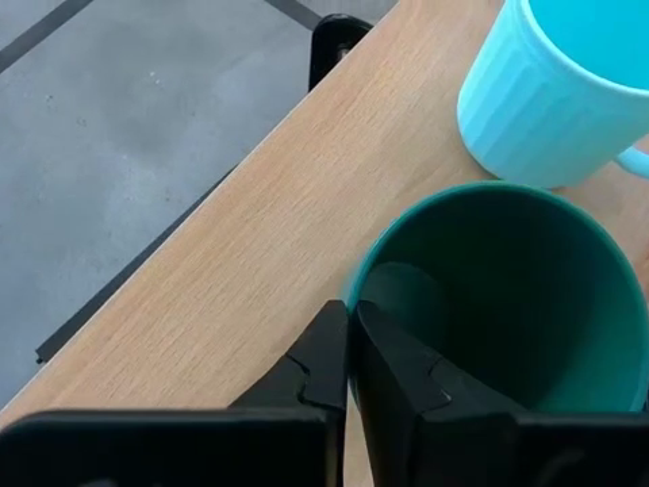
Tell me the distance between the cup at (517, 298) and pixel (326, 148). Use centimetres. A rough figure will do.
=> I get 14 centimeters.
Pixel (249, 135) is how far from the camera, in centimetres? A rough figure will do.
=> Roughly 122 centimeters from the viewpoint.
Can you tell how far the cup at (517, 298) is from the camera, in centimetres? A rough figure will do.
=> The depth is 14 centimeters.
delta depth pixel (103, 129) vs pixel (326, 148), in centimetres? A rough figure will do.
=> It's 95 centimeters deeper.
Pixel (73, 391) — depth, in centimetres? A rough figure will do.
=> It's about 19 centimeters away.
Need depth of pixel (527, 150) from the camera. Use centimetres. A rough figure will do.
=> Roughly 21 centimeters.
